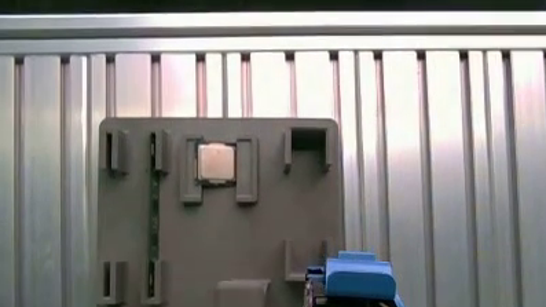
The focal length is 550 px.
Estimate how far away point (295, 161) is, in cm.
47.3
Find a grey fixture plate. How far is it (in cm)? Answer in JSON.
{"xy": [222, 302], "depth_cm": 33.0}
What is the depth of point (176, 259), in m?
0.462
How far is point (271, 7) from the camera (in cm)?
132.0
